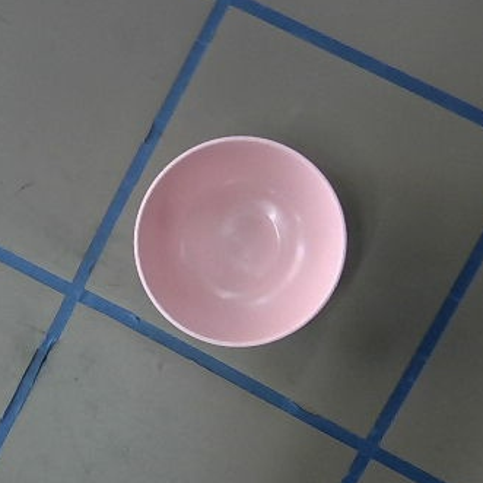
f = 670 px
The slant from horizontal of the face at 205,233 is 4°.
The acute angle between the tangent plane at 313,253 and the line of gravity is 36°.
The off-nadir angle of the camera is 3°.
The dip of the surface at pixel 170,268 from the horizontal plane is 63°.
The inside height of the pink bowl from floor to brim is 0.05 m.
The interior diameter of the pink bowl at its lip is 0.13 m.
